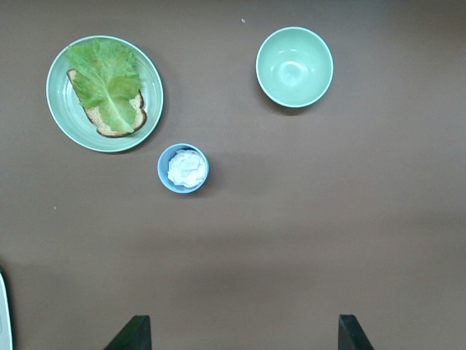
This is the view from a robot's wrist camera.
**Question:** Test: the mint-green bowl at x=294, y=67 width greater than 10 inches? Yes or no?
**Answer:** no

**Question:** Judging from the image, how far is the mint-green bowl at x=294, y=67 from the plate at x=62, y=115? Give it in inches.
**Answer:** 16.8 inches

